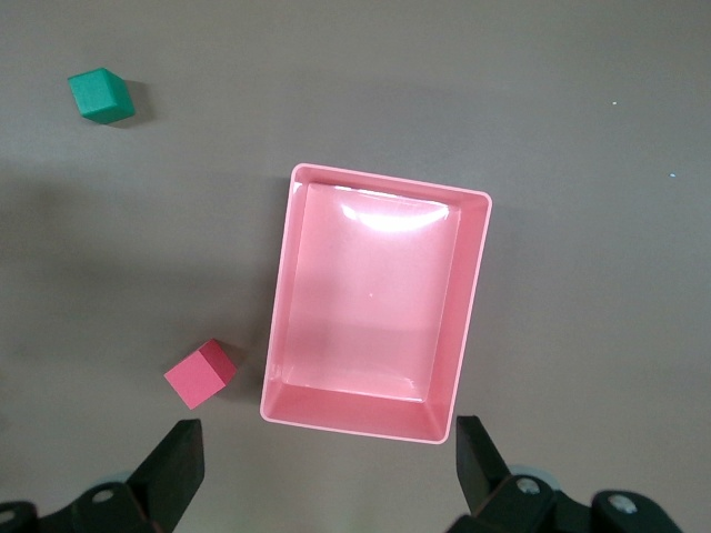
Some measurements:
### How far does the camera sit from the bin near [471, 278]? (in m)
That's 0.529 m.

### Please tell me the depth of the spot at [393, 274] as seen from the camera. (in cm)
Estimated at 61.6 cm.

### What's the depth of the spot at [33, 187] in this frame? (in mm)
The spot at [33, 187] sits about 597 mm away.

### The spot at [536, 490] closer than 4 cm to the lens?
No

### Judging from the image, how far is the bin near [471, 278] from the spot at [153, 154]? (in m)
Around 0.461 m, point to point.

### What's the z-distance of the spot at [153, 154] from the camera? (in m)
It's 0.594 m away.

